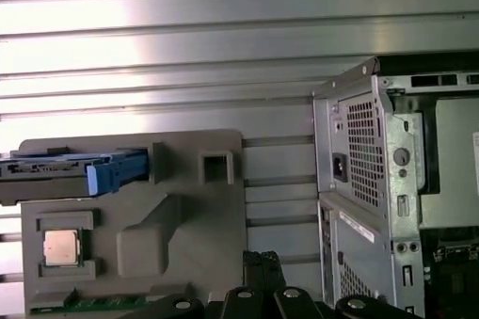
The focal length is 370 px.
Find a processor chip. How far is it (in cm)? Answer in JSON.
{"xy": [61, 247], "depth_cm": 34.6}
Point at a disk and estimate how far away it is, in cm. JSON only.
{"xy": [52, 174], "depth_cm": 21.5}
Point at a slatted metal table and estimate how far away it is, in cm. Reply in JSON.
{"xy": [220, 3], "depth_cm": 37.8}
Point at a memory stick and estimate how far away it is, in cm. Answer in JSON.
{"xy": [98, 303], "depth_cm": 34.1}
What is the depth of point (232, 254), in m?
0.36
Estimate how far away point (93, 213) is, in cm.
35.3
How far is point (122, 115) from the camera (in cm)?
37.2
